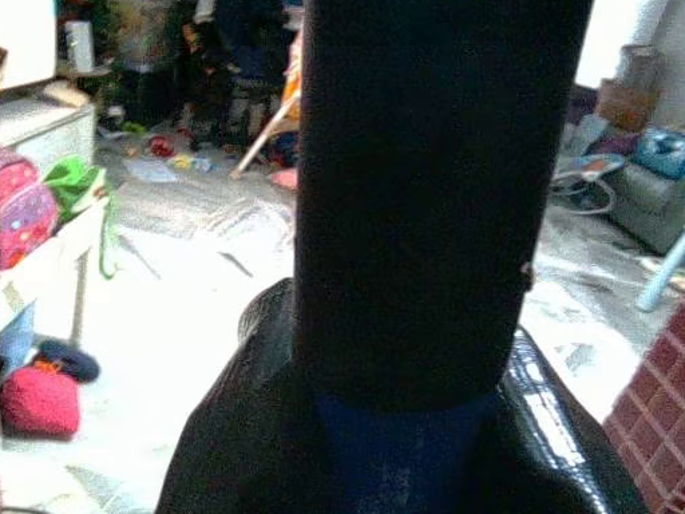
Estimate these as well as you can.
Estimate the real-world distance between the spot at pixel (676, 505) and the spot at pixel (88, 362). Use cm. Going straight from the spot at pixel (676, 505) to the spot at pixel (88, 362) covers 109.7 centimetres.
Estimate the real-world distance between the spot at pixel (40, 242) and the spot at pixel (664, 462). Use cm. Going straight from the spot at pixel (40, 242) to the spot at pixel (664, 462) covers 96.4 centimetres.
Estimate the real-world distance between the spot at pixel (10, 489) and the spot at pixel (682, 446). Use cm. Going straight from the spot at pixel (10, 489) to the spot at pixel (682, 446) covers 102.9 centimetres.
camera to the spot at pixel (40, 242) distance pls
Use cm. Measured from the camera, the spot at pixel (40, 242) is 89.4 centimetres away.
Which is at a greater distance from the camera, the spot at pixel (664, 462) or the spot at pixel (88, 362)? In terms of distance to the camera, between the spot at pixel (664, 462) and the spot at pixel (88, 362) the larger belongs to the spot at pixel (88, 362).
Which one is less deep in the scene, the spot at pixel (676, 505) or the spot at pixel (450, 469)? Between the spot at pixel (676, 505) and the spot at pixel (450, 469), the one more in the foreground is the spot at pixel (450, 469).
